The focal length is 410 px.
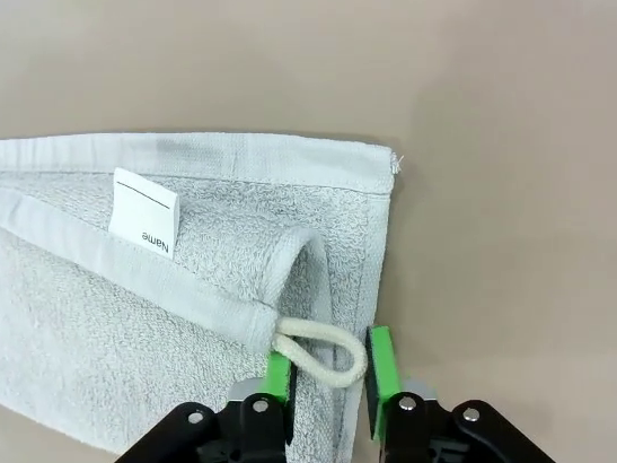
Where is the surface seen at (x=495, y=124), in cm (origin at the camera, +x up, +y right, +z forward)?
(3.8, 6.6, 13.1)

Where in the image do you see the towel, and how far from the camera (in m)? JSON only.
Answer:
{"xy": [91, 313], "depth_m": 0.179}

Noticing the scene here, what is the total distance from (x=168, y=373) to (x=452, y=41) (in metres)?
0.181

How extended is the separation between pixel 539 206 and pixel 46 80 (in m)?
0.230

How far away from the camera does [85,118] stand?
0.545 ft

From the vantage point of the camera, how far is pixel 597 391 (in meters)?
0.137

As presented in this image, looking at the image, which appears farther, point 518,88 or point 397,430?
point 518,88

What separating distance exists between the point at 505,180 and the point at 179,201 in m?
0.121

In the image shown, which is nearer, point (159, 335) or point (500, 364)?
point (500, 364)

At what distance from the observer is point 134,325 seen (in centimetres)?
17.3

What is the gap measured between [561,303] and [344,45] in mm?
127

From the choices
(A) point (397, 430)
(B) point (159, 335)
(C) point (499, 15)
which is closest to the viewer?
(A) point (397, 430)

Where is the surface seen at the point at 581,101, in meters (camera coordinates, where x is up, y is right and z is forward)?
(0.049, 0.100, 0.122)

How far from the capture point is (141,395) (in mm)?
177

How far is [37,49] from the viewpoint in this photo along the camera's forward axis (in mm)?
167

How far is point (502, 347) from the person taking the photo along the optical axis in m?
0.144

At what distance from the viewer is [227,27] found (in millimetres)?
145

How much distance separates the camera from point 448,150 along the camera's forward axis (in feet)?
0.448
